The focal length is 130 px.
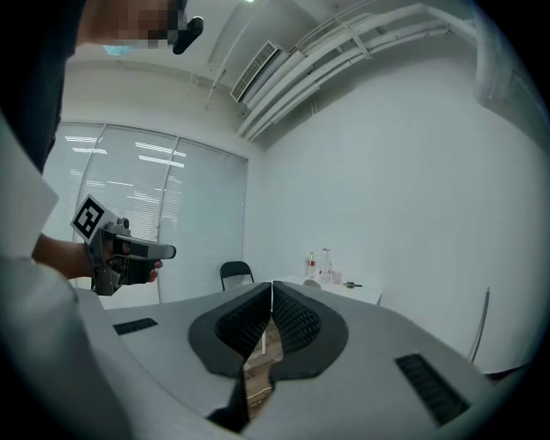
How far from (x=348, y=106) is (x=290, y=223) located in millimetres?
1523

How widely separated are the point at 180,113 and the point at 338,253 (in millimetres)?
2785

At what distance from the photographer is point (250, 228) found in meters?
1.949

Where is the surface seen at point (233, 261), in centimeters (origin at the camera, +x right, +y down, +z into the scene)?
(-57.6, 60.6, 169.6)

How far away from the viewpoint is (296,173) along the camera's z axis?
1584 mm

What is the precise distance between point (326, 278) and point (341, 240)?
0.359 m

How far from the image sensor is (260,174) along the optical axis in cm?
219.3

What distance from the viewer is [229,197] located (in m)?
1.820

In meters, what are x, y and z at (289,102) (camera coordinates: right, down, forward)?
(0.187, -1.529, 1.384)

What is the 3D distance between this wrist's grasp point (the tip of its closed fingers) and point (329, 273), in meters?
1.120

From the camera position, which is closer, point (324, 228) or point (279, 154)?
point (324, 228)

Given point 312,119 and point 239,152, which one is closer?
point 312,119

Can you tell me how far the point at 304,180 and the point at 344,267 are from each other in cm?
100.6

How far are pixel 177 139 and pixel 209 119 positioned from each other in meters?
0.655

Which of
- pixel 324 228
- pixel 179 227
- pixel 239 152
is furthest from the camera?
pixel 239 152

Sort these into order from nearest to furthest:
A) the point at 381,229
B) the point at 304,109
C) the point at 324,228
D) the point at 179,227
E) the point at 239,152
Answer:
the point at 381,229 < the point at 324,228 < the point at 179,227 < the point at 304,109 < the point at 239,152

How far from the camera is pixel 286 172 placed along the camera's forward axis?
1.729 metres

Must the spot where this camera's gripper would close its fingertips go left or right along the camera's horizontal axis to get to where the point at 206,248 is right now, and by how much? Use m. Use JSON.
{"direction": "left", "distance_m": 0.872}

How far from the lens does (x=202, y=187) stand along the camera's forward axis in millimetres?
1584

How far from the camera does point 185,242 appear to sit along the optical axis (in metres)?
1.382

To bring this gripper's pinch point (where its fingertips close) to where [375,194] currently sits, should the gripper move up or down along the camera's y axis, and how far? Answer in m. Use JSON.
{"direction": "up", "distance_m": 0.235}

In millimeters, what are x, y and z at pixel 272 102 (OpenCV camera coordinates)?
(-30, -1583, 1439)

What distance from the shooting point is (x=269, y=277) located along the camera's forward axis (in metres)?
1.727

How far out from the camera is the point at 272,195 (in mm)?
1909

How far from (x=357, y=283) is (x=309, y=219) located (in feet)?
2.450

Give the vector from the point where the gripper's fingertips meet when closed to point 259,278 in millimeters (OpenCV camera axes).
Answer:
(-227, 880, 1790)

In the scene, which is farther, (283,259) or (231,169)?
(231,169)
